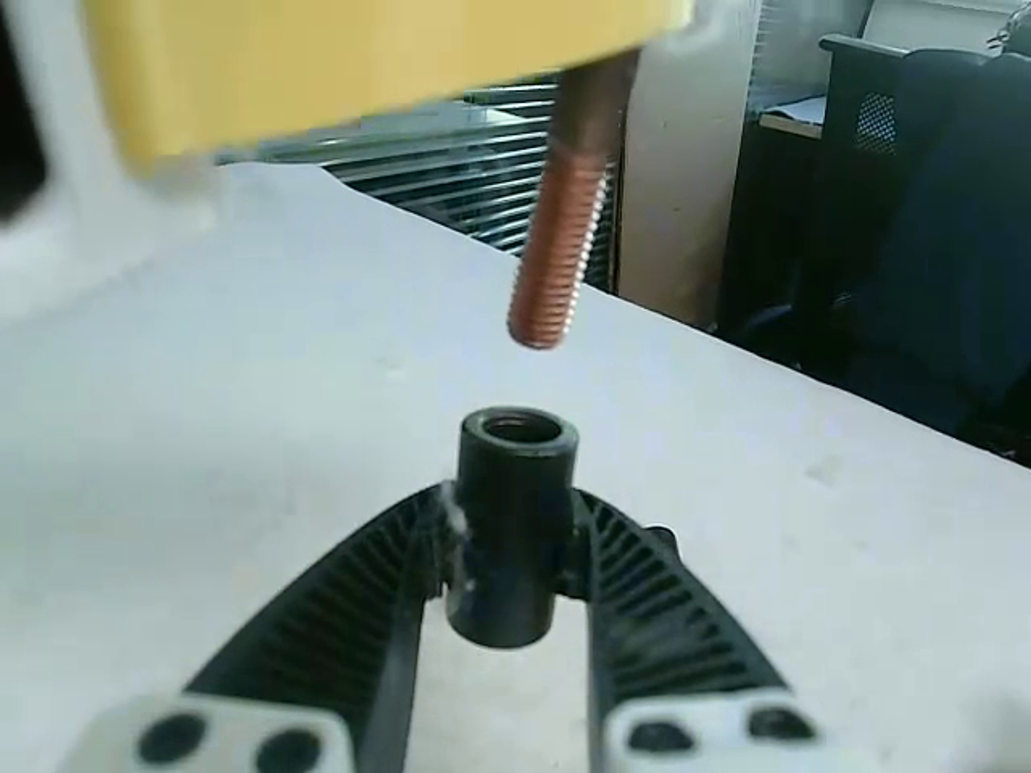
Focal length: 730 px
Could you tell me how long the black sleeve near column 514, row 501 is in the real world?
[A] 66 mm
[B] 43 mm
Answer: B
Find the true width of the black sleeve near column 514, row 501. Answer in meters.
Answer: 0.022 m
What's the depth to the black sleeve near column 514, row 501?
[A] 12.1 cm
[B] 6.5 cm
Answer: A
